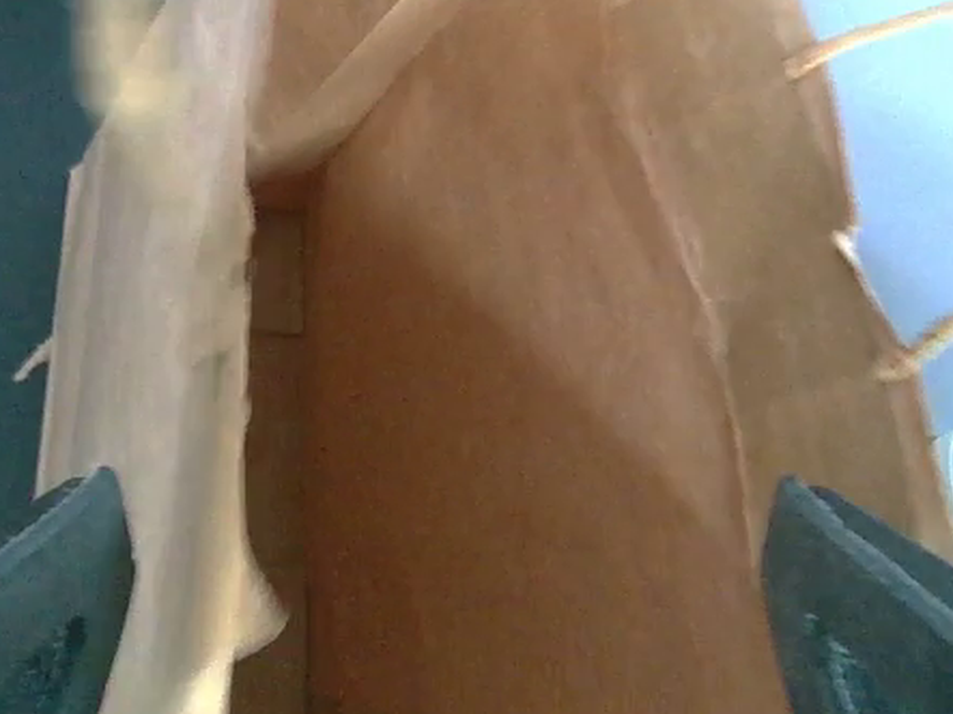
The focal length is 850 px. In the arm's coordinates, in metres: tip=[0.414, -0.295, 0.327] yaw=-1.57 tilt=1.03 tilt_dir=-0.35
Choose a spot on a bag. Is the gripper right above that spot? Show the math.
Bag: pixel (480, 31)
Going straight down, the gripper lands at: (67, 627)
Error right in the image: about 0.066 m
Error up in the image: about 0.177 m
Image right, in the arm's axes = (cos(yaw), sin(yaw)) = (cos(-1.57), sin(-1.57)) = (0.001, -1.000)
Image up, in the arm's axes = (-sin(yaw), cos(yaw)) = (1.000, 0.001)
Move = error right * image right + error up * image up = 0.066 * (0.001, -1.000) + 0.177 * (1.000, 0.001) = (0.177, -0.066) m
Target = tip + move = (0.414, -0.295) + (0.177, -0.066) = (0.591, -0.361) m
Distance to move = sqrt(0.177^2 + (-0.066)^2) = 0.189 m
Lined up (within 0.02 m)? 0.189 >= 0.02, so no
